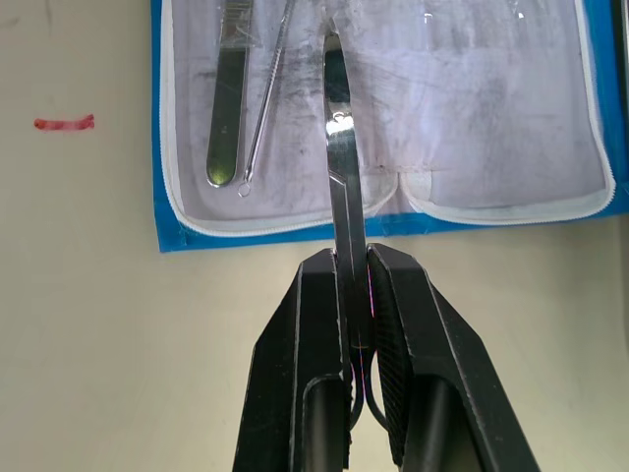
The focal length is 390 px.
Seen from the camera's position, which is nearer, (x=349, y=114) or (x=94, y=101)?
(x=349, y=114)

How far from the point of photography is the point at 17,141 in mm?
141

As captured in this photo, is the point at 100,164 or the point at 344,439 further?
the point at 100,164

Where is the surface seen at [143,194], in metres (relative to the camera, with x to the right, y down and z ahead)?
(-0.066, -0.015, 0.147)

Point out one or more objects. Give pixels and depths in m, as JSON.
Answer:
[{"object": "slim flat-bladed instrument", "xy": [342, 166], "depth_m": 0.104}]

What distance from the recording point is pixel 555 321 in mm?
166

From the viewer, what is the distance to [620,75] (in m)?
0.16

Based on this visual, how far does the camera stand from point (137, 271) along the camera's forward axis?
0.478 feet

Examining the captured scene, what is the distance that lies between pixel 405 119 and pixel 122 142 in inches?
4.37

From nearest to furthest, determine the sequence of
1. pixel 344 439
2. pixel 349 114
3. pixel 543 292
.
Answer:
pixel 344 439 → pixel 349 114 → pixel 543 292

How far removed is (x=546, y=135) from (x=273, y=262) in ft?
0.41

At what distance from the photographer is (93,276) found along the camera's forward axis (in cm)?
14.4

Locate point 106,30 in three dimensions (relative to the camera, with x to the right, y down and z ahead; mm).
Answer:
(-81, -79, 146)

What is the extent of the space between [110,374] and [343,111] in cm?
12.9

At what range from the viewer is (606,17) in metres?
0.16

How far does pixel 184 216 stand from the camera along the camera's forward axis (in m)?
0.14

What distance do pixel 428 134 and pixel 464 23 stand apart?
4.7 centimetres

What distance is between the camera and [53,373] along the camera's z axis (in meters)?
0.14
